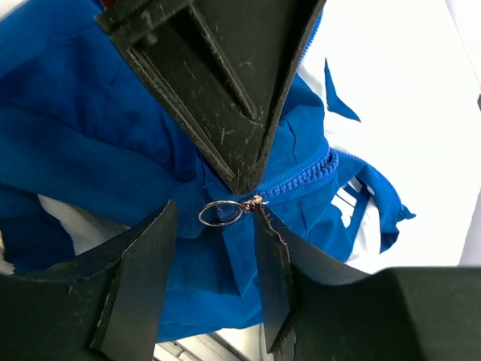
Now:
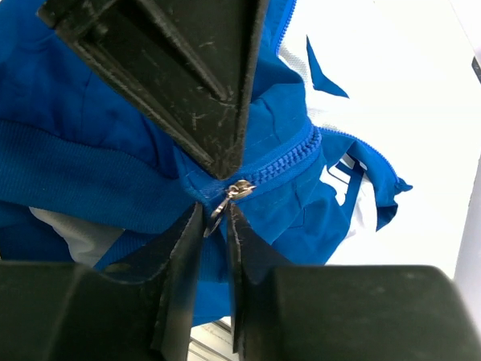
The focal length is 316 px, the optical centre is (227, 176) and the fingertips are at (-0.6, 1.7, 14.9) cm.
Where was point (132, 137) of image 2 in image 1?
[150, 138]
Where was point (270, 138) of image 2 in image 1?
[289, 158]
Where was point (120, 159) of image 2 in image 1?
[137, 159]
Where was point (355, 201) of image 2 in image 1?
[360, 224]
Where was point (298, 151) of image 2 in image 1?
[312, 172]
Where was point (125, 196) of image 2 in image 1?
[137, 195]
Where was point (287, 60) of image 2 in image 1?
[306, 79]
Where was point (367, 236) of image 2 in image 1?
[370, 260]
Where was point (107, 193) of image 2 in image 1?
[121, 193]
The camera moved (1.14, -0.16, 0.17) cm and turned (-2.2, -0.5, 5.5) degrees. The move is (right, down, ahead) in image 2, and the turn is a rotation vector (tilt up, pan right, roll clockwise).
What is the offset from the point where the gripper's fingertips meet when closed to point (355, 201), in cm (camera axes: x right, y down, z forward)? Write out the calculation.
Same point in image 1: (360, 224)
Lens distortion: small
With the camera's turn undone = (360, 224) rotated by (2.2, 0.5, -5.5) degrees = (366, 199)
Parallax in x = 366 - 355 = 11 px
Pixels from centre = 366 - 227 = 139 px
Depth = (focal length * move right - pixels from centre * move ahead) / parallax = (316 * 1.14 - 139 * 0.17) / 11 = (360.24 - 23.63) / 11 = 336.61 / 11 = 30.6 cm
Right of the camera = (x - centre x) * depth / focal length = (355 - 227) * 30.6 / 316 = 12.4 cm
Down from the camera = (y - centre y) * depth / focal length = (201 - 176) * 30.6 / 316 = 2.4 cm
Offset = (right, down, depth) - fingertips = (12.4, 2.4, 30.6) - (-0.6, 1.7, 14.9) = (13.0, 0.7, 15.7) cm
Is that point where the fingertips would close? no
